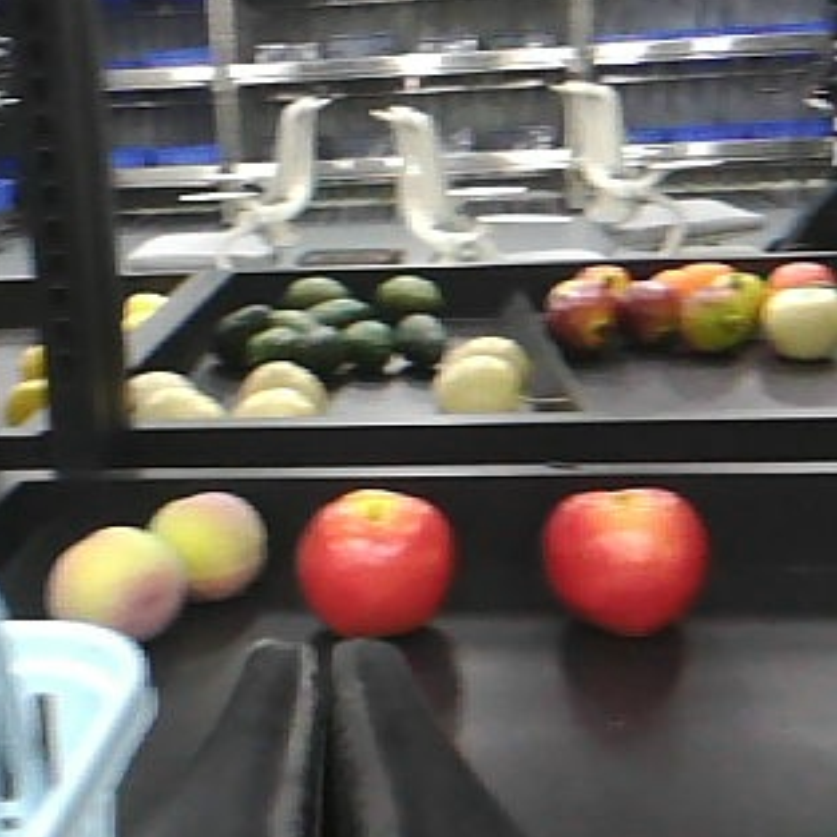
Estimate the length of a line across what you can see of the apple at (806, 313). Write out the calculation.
True size ≈ 7.7 cm
Opposite edges: (806, 287), (806, 359)
Size in the image = 359 - 287 = 72 px
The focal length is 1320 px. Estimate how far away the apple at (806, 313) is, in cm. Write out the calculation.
Distance = focal length × true size / size in the image = 1320 × 7.7 / 72 = 141.2 cm
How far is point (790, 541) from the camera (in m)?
0.908
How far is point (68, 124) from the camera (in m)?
0.929
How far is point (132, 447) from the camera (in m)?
1.043
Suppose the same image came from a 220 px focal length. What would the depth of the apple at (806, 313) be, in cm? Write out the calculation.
Distance = focal length × true size / size in the image = 220 × 7.7 / 72 = 23.5 cm
